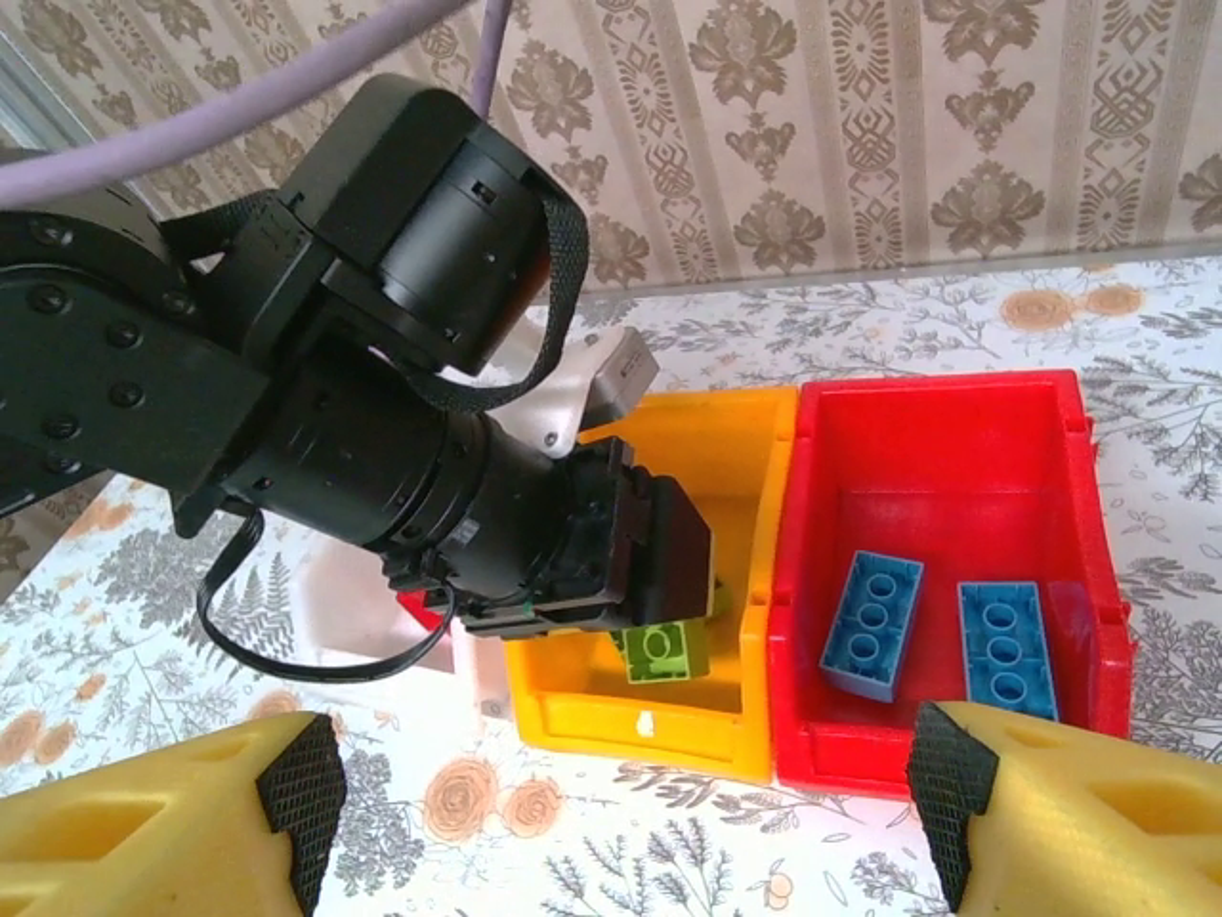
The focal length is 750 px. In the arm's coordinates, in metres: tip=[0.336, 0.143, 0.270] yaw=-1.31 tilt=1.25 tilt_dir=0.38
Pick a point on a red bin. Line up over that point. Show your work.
Red bin: at (936, 402)
Going straight down, the gripper lands: below the image
Gap right in the image ≈ 0.097 m
Gap up in the image ≈ 0.223 m
Image right, in the arm's axes = (cos(yaw), sin(yaw)) = (cos(-1.31), sin(-1.31)) = (0.258, -0.966)
Image up, in the arm's axes = (-sin(yaw), cos(yaw)) = (0.966, 0.258)
Move = gap right * image right + gap up * image up = 0.097 * (0.258, -0.966) + 0.223 * (0.966, 0.258) = (0.240, -0.036) m
New position = tip + move = (0.336, 0.143) + (0.240, -0.036) = (0.576, 0.107) m
Distance to move = sqrt(0.240^2 + (-0.036)^2) = 0.243 m
Lined up before moving (within 0.02 m)? 0.243 >= 0.02, so no
